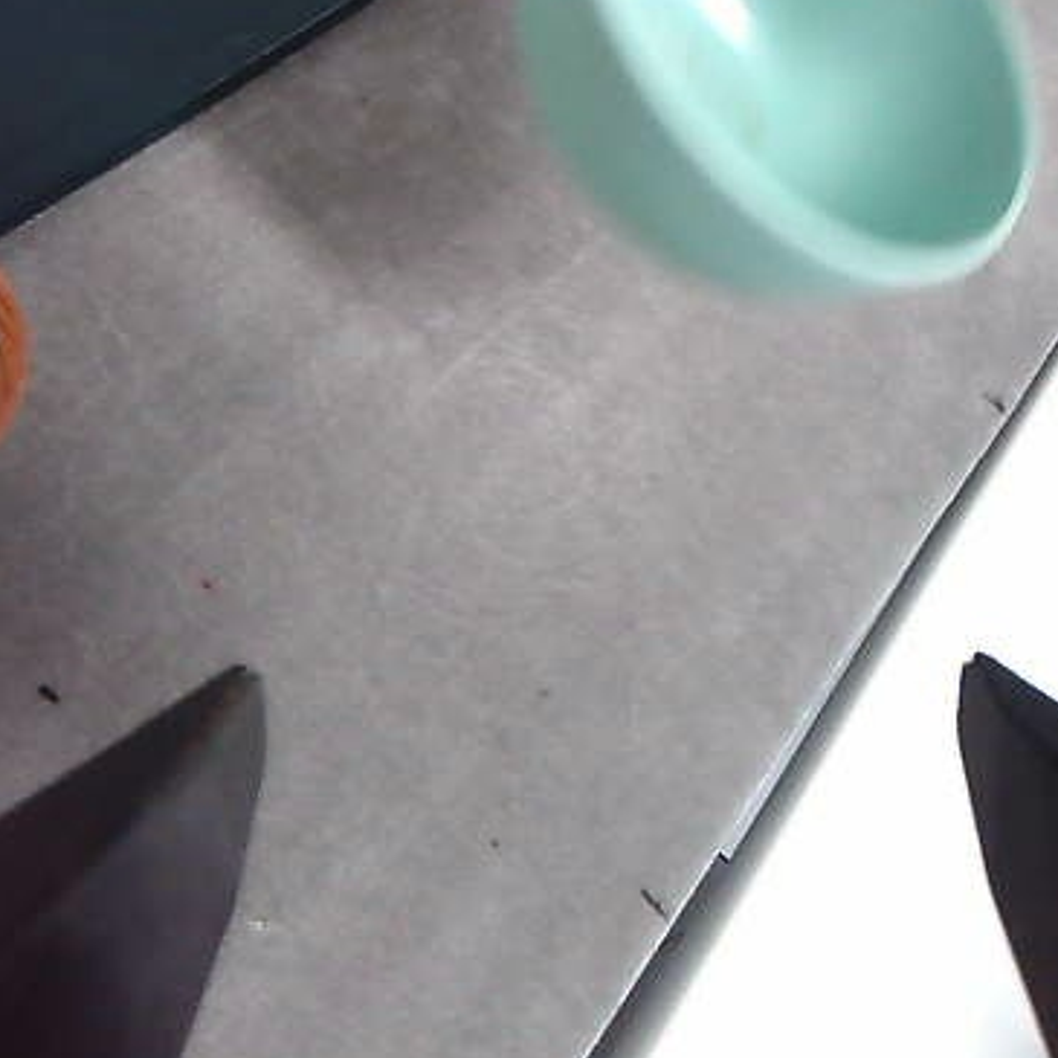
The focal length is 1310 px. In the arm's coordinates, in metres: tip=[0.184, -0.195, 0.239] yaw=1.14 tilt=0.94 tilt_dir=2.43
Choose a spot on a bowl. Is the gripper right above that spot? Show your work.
Bowl: at (830, 33)
Spot straight below the gripper: (283, 973)
Error right in the picture: about 0.100 m
Error up in the picture: about 0.219 m
Picture right, in the arm's axes = (cos(yaw), sin(yaw)) = (cos(1.14), sin(1.14)) = (0.418, 0.909)
Picture up, in the arm's axes = (-sin(yaw), cos(yaw)) = (-0.909, 0.418)
Move = error right * picture right + error up * picture up = 0.100 * (0.418, 0.909) + 0.219 * (-0.909, 0.418) = (-0.157, 0.182) m
Goal = tip + move = (0.184, -0.195) + (-0.157, 0.182) = (0.027, -0.013) m
Distance to move = sqrt((-0.157)^2 + 0.182^2) = 0.240 m
Lined up (within 0.02 m)? 0.240 >= 0.02, so no
